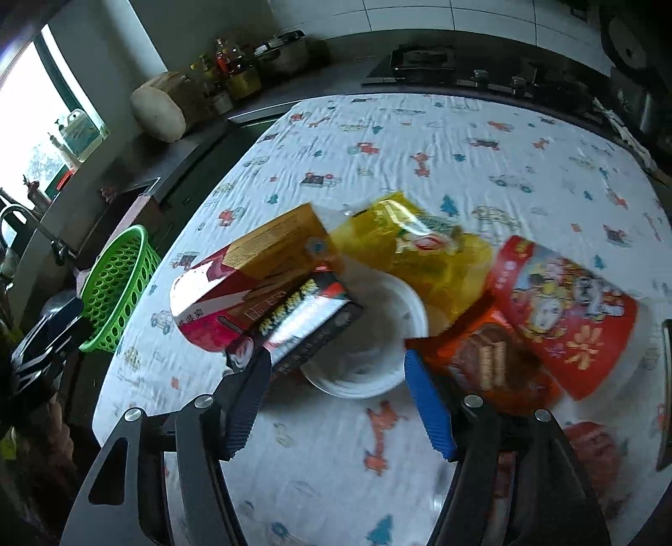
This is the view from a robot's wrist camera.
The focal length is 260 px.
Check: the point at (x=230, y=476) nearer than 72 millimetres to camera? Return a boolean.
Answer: false
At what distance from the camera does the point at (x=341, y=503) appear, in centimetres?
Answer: 13.5 centimetres
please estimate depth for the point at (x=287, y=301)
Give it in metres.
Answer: 0.181 metres
